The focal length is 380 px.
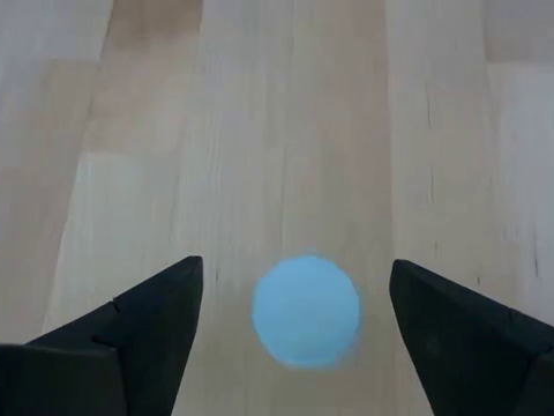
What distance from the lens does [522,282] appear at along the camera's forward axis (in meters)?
0.153

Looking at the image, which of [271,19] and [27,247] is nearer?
[27,247]

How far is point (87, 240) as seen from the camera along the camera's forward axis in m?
0.157

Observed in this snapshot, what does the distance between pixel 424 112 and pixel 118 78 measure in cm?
14.6

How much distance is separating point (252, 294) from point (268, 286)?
63 mm

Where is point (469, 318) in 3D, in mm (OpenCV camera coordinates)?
(36, 21, 72)

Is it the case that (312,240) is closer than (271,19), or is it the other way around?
(312,240)

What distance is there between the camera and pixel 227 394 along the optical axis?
0.460 ft

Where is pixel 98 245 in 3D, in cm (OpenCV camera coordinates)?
(-7.6, 1.6, 15.6)

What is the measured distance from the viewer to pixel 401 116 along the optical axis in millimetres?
174

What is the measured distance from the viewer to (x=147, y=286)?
3.24 inches

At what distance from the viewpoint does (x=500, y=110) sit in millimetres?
175

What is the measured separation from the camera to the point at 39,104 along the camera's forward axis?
6.89 inches

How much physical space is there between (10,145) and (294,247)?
14.0cm

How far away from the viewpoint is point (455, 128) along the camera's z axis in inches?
6.77

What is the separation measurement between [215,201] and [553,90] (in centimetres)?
16.5

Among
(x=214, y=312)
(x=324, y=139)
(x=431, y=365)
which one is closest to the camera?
(x=431, y=365)

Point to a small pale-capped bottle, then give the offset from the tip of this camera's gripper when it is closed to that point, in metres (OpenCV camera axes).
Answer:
[305,312], offset (0.000, 0.005, -0.021)
